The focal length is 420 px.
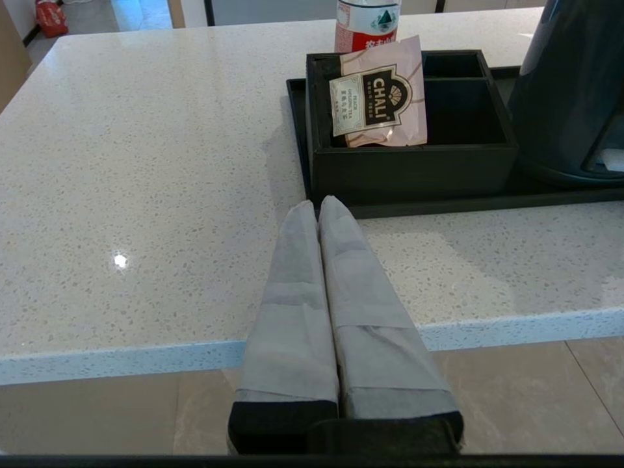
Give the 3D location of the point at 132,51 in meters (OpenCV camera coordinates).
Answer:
(-0.275, -0.280, 0.635)

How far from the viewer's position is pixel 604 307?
12.79 inches

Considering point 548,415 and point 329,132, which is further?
point 548,415

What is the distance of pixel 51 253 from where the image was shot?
346 mm

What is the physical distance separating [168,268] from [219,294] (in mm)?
51

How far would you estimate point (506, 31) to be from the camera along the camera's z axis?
687 millimetres

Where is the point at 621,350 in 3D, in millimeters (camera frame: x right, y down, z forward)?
(875, 330, 1263)

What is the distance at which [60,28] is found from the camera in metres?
2.899

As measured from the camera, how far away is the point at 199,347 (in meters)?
0.294

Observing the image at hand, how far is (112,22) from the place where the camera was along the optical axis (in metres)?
3.059

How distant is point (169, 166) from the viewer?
1.407 feet

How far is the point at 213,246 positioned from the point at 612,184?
1.181 feet

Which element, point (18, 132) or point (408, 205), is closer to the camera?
point (408, 205)

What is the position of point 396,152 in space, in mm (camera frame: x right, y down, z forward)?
(66, -64, 344)

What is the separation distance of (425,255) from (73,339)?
0.276 metres

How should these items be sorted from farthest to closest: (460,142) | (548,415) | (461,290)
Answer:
(548,415)
(460,142)
(461,290)

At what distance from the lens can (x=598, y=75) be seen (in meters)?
0.333

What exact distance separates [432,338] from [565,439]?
1.032m

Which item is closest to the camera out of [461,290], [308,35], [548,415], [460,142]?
[461,290]

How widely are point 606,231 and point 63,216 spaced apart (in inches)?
18.87

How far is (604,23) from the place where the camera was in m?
0.315

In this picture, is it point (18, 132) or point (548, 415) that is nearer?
point (18, 132)

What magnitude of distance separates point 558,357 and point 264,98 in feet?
3.752
